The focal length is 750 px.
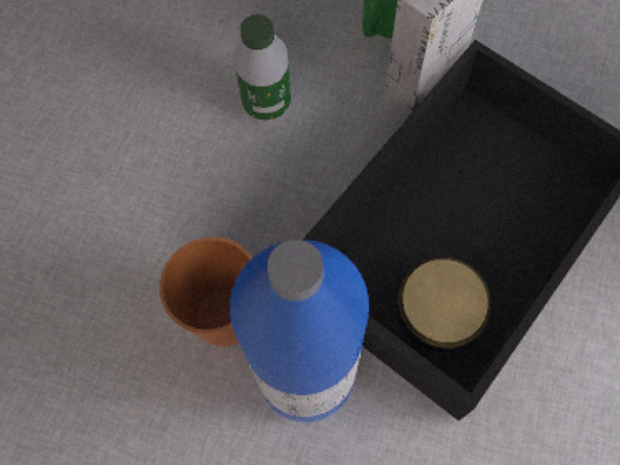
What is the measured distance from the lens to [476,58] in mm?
744

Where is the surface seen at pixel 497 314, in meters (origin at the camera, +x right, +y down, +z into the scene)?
(0.178, 0.077, 0.710)

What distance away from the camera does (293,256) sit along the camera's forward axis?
0.41m

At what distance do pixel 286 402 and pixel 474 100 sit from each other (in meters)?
0.39

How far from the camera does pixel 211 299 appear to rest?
0.72 meters

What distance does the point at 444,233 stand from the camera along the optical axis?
0.74 meters

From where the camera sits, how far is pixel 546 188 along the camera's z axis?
0.76 meters

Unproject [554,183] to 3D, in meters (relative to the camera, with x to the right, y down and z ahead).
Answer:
(0.250, -0.051, 0.757)

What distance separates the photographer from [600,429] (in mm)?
674

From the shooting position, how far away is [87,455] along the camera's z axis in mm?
676

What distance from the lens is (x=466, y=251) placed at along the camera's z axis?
0.73 m

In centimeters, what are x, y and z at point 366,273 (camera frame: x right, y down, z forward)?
(5.5, 3.9, 72.7)

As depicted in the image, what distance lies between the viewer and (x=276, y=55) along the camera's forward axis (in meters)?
0.69
